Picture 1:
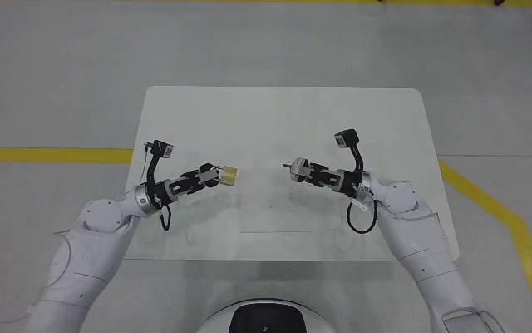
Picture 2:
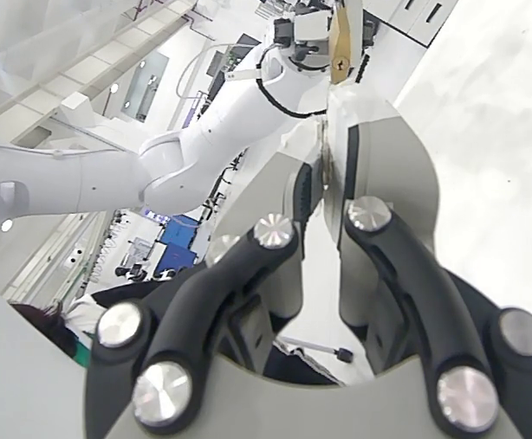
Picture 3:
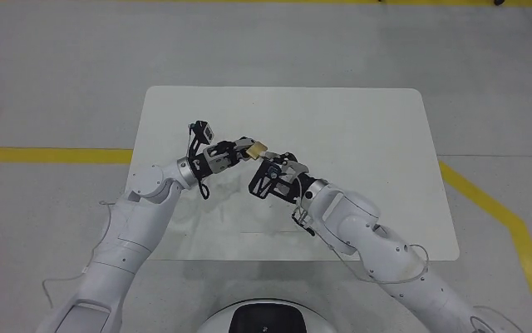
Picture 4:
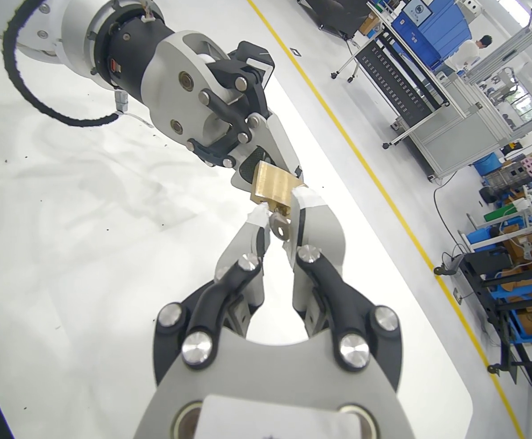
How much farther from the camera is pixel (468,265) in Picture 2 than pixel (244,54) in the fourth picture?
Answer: 165 mm
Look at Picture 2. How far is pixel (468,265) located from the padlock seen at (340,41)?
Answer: 213 mm
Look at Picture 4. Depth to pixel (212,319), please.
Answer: 68 mm
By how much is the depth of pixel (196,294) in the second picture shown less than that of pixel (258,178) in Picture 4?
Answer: 59 mm
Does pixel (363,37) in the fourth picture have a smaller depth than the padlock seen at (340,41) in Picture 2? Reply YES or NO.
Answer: NO
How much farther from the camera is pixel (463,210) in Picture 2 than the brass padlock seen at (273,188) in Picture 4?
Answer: 233 mm
